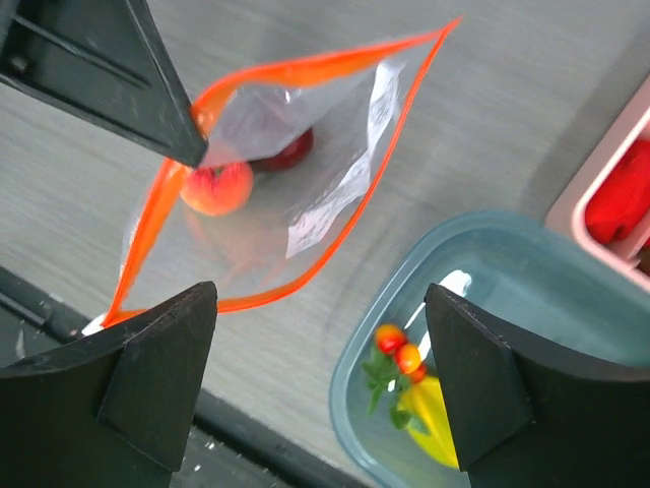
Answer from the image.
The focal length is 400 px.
Prompt: Point (524, 147) is how far from the camera?
Response: Somewhere near 39.7 cm.

Prompt: I'd like the distance from the camera to point (232, 328).
Response: Looks like 42.3 cm.

Prompt: What distance separates point (307, 413) from point (596, 201)?
Response: My estimate is 33.4 cm.

Prompt: Point (168, 178) vs point (626, 225): is the first one farther from the camera? (yes/no)
Response: no

Prompt: Need depth of point (307, 413) from the camera.
Response: Its depth is about 41.3 cm.

Prompt: Is the separation between point (246, 411) and the camera under 24 cm? (yes/no)
Response: no

Prompt: how far away is point (596, 201) from the camera in this shot
Response: Depth: 32.6 cm.

